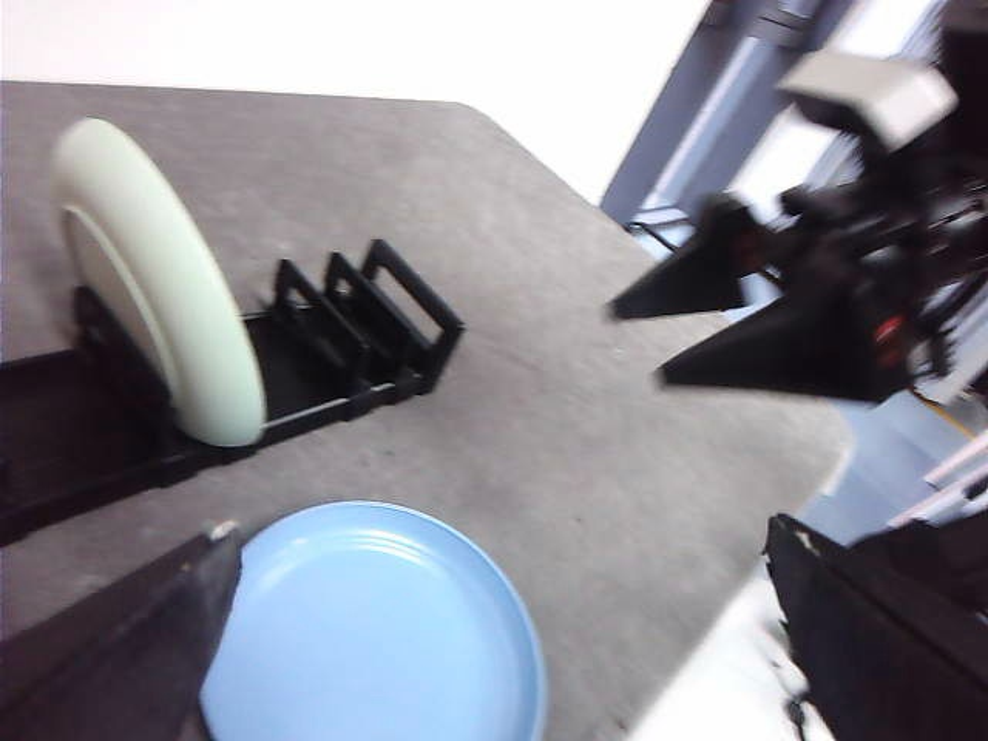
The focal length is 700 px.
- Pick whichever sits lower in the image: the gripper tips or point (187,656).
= point (187,656)
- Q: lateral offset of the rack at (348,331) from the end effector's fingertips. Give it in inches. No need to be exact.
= 5 left
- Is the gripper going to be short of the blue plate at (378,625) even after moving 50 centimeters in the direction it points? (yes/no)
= no
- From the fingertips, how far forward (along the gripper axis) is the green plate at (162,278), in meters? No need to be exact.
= 0.22
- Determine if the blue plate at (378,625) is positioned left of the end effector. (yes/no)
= yes
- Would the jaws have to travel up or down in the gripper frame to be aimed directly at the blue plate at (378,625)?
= down
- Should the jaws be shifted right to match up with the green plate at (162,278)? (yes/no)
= no
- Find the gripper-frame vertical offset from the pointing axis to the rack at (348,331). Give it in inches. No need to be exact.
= 3 down
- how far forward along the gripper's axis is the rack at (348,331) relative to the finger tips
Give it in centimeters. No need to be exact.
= 39
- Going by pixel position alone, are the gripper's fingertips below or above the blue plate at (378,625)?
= above
